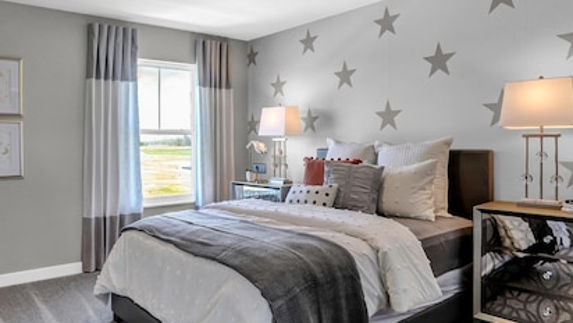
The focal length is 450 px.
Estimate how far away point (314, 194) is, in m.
3.250
